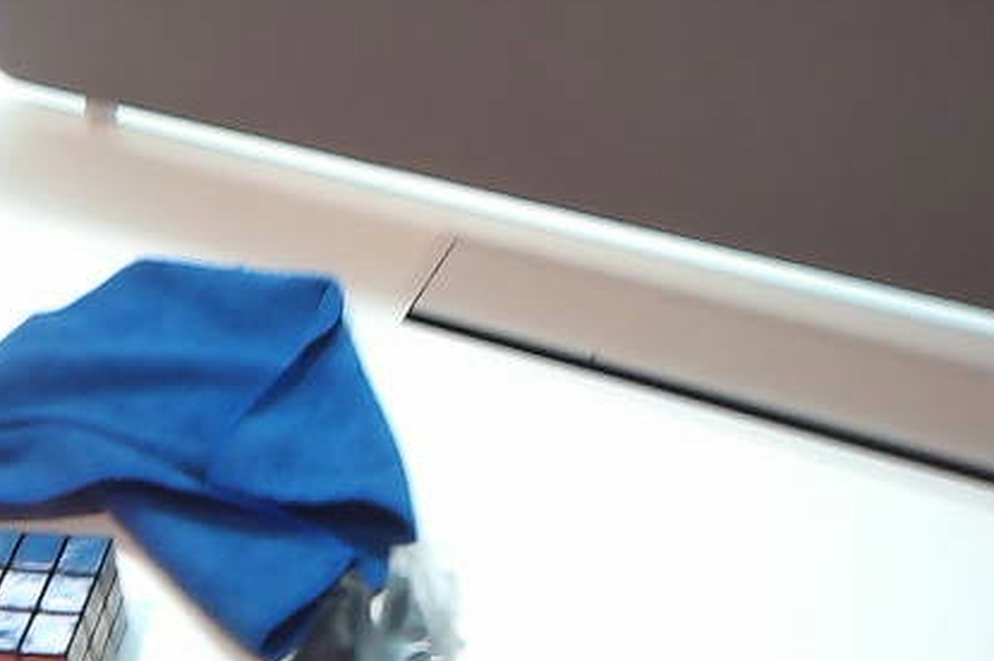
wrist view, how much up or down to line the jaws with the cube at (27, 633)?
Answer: 29.8 centimeters down
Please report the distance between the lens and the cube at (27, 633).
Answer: 43.0 centimeters
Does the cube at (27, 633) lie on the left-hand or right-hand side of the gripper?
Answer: Left
